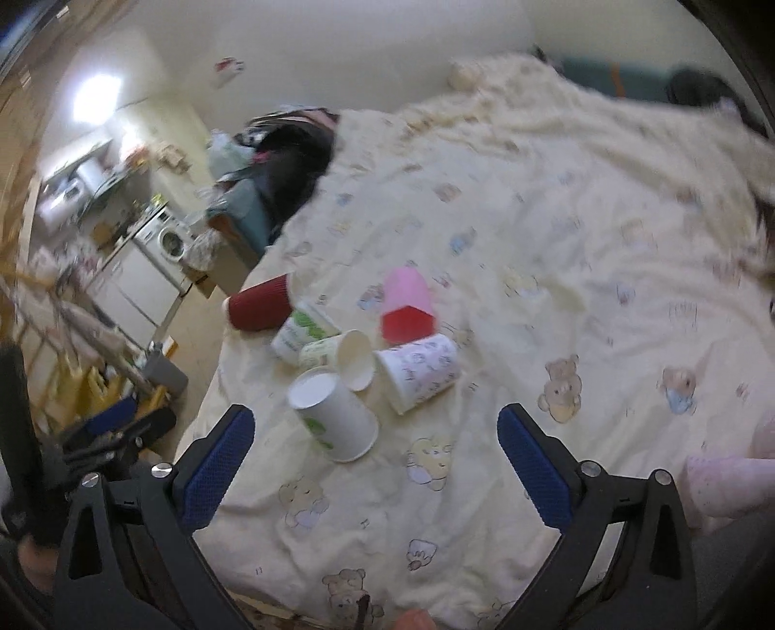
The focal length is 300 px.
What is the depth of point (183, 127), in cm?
237.5
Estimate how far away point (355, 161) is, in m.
0.88
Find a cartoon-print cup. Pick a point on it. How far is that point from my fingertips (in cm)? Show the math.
Where the fingertips would meet: at (377, 404), depth ~ 12.9 cm
Cartoon-print cup: at (415, 370), depth ~ 26.8 cm
Forward = object depth - fingertip depth = 26.8 - 12.9 = 13.9 cm
Right of the fingertips ~ 3.6 cm
Down from the fingertips ~ 0.8 cm
Straight-line distance = sqrt(forward**2 + right**2 + down**2) = sqrt(13.9**2 + 3.6**2 + 0.8**2) = 14.4 cm
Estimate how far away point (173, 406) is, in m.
1.37
